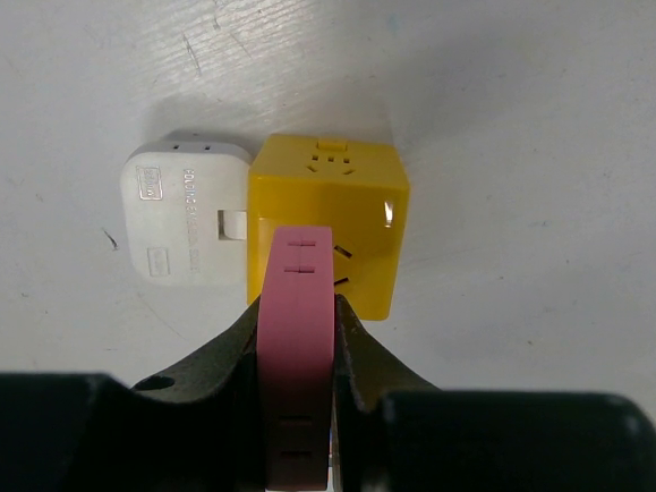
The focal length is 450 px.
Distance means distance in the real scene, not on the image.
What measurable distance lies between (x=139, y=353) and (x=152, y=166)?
0.140 m

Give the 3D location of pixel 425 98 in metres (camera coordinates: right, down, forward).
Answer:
(0.043, -0.066, 0.197)

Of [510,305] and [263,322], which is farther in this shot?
[510,305]

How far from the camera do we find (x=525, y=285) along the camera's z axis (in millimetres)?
241

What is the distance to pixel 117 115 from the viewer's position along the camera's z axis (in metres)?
0.203

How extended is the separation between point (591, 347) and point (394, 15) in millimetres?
215

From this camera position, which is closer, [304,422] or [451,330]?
[304,422]

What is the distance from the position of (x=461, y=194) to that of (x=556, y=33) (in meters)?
0.077

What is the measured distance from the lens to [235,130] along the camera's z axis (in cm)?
20.6

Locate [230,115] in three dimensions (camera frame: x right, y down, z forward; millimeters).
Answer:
(-45, -60, 203)

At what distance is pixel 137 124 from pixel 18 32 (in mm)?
59

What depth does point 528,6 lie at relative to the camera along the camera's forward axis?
0.180 meters

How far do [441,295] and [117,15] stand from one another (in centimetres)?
20.5

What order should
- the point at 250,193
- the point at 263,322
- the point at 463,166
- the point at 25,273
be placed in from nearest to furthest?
the point at 263,322 < the point at 250,193 < the point at 463,166 < the point at 25,273

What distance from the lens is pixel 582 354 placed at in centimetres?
26.2

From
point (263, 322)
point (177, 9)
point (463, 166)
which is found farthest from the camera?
point (463, 166)

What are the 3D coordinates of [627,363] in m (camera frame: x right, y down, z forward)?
(0.180, 0.070, 0.265)

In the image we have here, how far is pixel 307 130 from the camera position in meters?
0.205

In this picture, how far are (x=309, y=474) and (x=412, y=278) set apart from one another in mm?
147

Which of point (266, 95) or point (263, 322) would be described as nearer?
point (263, 322)

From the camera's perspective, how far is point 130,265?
24.2 centimetres

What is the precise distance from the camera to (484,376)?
272 mm

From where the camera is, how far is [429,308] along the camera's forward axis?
0.818 ft
